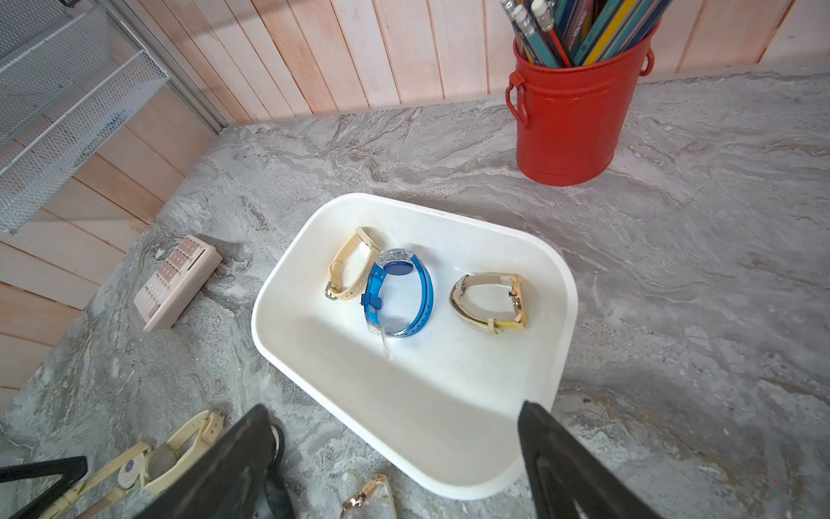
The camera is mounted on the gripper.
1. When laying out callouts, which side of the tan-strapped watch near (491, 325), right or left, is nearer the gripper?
left
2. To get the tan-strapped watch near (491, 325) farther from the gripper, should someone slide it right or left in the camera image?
right
